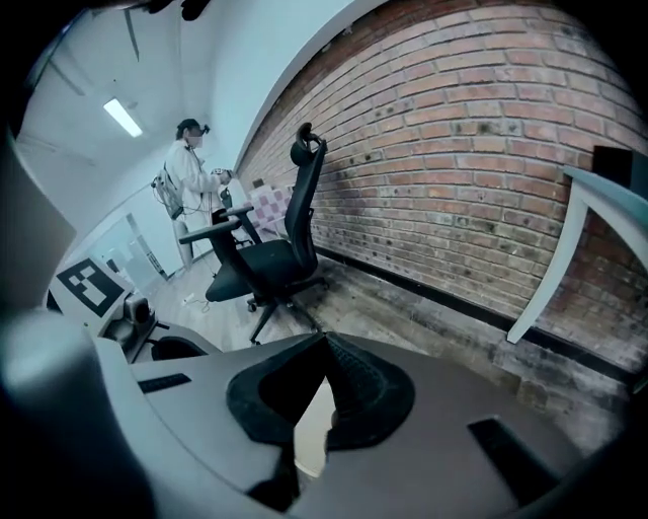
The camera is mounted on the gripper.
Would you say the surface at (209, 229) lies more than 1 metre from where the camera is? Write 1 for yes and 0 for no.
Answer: 0
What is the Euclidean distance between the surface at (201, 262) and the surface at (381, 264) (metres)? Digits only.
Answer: 3.663
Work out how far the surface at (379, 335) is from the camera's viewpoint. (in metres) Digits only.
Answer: 0.720
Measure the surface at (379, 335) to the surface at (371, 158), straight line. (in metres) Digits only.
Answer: 0.889
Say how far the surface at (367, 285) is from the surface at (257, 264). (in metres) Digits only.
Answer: 0.731
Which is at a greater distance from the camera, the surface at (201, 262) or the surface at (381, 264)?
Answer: surface at (201, 262)
